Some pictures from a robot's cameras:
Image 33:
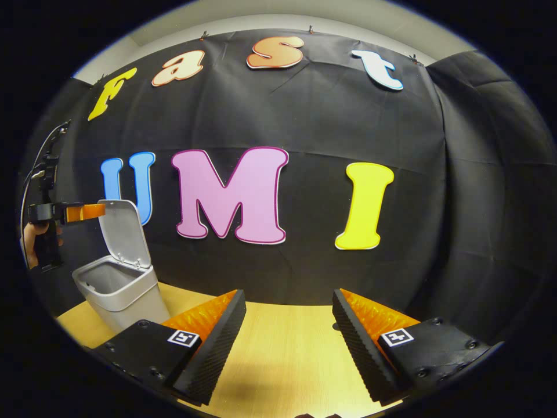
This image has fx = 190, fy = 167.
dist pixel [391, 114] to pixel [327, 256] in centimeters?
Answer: 59.3
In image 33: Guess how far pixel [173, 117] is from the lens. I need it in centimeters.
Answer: 46.2
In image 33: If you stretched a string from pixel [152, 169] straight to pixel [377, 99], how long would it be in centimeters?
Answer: 79.7
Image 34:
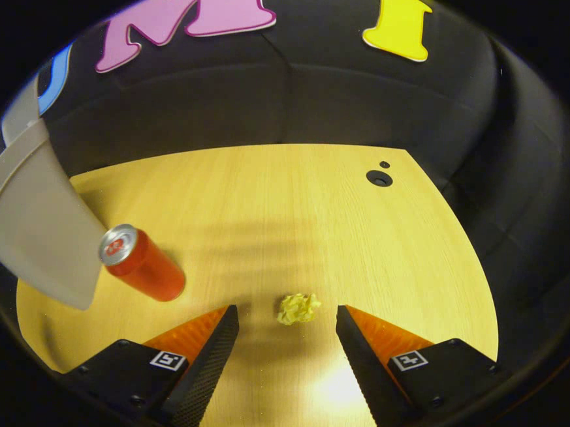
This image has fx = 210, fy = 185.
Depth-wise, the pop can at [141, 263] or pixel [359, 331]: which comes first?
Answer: pixel [359, 331]
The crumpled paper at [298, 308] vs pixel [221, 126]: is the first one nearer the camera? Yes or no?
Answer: yes
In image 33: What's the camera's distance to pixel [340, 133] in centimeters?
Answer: 47.5
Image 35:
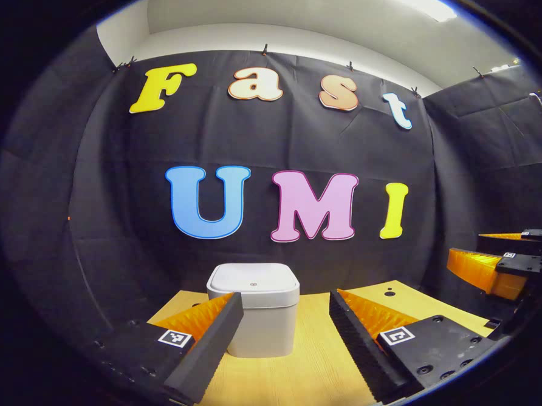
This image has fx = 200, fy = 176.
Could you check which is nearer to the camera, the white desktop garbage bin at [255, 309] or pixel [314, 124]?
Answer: white desktop garbage bin at [255, 309]
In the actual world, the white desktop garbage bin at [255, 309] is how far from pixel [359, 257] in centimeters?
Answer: 63.7
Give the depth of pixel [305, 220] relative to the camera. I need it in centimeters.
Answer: 75.3
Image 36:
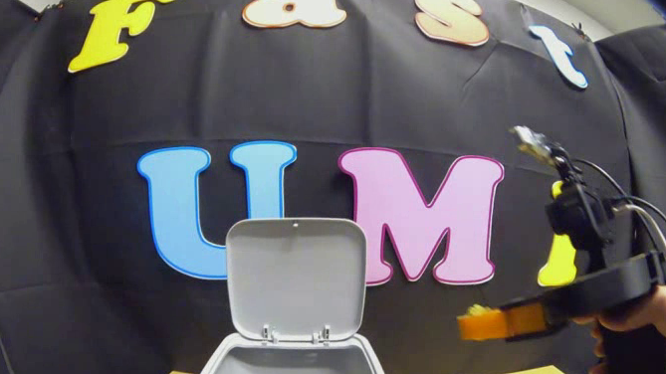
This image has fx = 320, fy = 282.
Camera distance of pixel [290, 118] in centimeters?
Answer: 62.8
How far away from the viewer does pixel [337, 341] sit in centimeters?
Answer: 41.3
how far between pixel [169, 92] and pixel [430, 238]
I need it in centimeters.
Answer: 65.4
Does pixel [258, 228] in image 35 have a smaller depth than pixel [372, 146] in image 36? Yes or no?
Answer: no
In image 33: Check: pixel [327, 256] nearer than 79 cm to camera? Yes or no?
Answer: yes
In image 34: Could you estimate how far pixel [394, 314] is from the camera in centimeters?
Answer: 19.1
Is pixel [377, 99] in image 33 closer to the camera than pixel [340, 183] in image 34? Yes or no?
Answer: no
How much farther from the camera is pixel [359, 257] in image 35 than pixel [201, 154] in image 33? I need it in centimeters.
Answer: 32.5
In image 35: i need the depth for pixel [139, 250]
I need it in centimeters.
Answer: 70.0
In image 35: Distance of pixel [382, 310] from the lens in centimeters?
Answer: 9.2
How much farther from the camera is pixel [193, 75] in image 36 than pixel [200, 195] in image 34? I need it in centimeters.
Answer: 26.6
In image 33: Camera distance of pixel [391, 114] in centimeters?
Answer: 46.0
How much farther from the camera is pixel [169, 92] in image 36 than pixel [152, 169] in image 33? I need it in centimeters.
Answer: 11.4
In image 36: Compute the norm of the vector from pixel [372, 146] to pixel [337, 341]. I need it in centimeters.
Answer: 41.4
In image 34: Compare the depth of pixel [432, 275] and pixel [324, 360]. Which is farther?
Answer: pixel [432, 275]
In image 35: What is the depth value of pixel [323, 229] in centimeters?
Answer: 76.7
